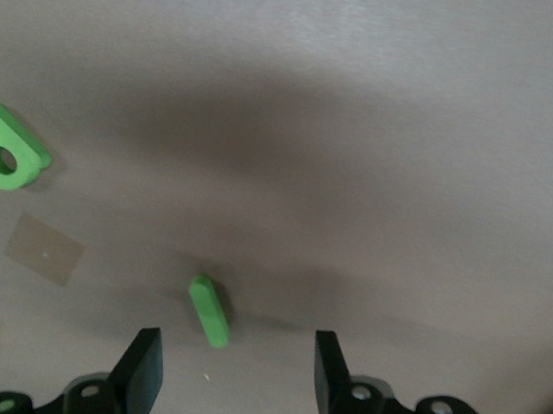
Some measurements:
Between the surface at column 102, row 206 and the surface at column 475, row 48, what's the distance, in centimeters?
15.7 centimeters.

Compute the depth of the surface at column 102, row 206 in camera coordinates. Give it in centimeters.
17.7 centimeters.

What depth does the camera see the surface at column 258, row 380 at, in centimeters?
20.3 centimeters.

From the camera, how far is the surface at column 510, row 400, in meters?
0.203 meters.

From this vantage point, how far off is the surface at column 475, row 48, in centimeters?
15.5 centimeters.

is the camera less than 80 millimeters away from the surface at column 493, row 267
No.

